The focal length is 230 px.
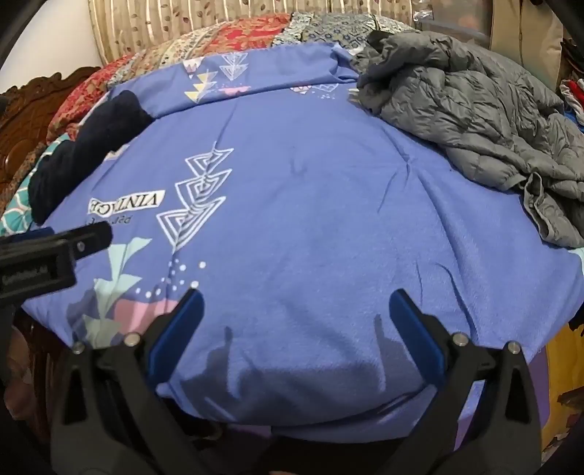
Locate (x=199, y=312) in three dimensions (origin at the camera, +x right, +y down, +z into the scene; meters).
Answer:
(-0.049, 0.042, 0.103)

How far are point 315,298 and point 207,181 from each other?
8.53 inches

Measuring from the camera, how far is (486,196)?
0.640 feet

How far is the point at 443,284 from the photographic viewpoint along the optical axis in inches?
6.01

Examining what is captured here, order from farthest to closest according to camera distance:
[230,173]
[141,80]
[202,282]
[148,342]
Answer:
[141,80] > [230,173] > [202,282] > [148,342]

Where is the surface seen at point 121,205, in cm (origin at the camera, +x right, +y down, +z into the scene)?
(-28.4, -4.1, 28.5)

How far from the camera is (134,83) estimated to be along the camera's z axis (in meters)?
0.520

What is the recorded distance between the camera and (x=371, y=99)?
331 mm

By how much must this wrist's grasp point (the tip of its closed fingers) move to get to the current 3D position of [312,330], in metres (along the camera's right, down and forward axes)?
(0.012, 0.036, 0.023)

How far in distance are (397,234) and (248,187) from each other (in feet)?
0.575

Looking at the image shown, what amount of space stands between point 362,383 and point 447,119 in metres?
0.301

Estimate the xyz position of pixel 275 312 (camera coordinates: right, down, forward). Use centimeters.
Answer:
(-1.5, 6.3, 16.4)

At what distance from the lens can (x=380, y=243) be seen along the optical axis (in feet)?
0.612

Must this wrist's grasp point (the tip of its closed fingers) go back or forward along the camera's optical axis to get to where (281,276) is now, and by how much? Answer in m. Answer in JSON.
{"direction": "forward", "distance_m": 0.053}

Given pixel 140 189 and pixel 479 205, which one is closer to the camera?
pixel 479 205

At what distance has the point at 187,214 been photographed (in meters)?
0.249

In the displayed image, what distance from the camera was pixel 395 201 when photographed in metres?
0.212

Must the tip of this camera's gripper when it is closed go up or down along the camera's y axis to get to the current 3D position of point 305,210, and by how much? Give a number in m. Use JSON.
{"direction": "up", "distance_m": 0.057}

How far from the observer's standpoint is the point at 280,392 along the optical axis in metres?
0.126

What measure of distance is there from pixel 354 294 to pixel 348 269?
2.2 cm

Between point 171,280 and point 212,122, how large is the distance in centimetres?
36.1

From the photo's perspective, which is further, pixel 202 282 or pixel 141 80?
pixel 141 80

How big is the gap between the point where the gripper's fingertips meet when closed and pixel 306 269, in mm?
54

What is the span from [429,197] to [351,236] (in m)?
0.107

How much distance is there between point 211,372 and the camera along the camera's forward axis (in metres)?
0.138

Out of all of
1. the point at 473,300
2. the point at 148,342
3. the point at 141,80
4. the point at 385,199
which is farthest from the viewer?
the point at 141,80

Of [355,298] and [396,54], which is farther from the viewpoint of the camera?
[396,54]
